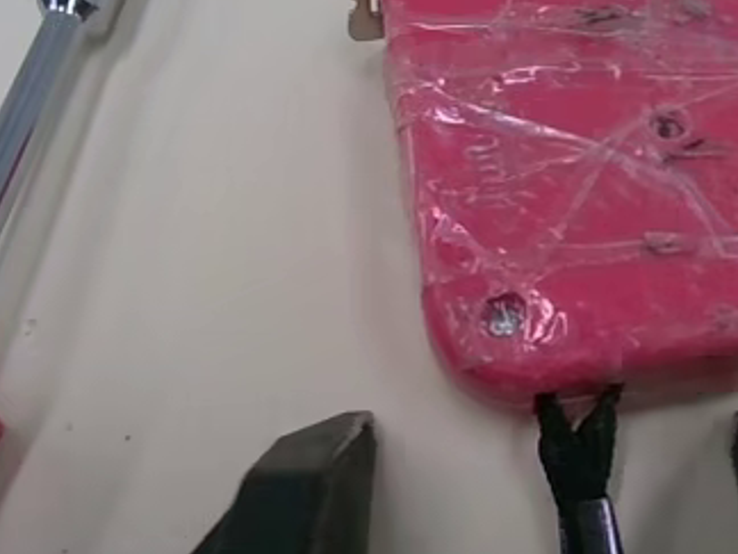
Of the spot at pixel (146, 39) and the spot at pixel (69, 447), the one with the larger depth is the spot at pixel (146, 39).
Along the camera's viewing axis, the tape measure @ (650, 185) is 10 centimeters out.
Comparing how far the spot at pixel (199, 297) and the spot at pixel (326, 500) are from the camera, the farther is the spot at pixel (199, 297).
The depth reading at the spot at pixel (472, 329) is 9 centimeters.
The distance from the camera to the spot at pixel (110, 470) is 11 centimeters.
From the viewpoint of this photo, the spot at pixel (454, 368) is 9 centimeters away.
